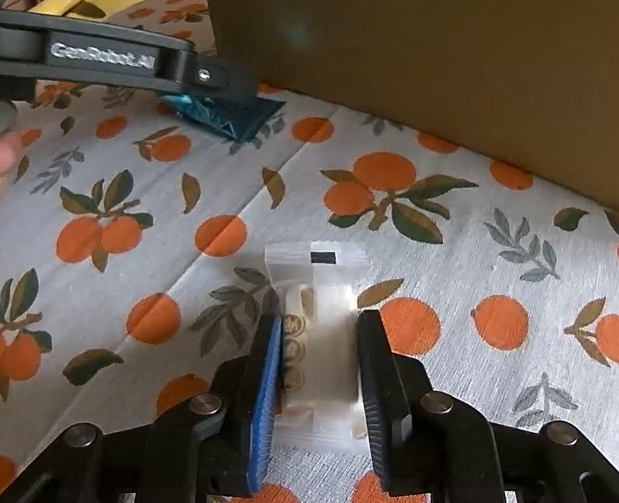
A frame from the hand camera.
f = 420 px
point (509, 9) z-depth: 0.117 m
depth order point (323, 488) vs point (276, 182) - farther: point (276, 182)
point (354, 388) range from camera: 0.109 m
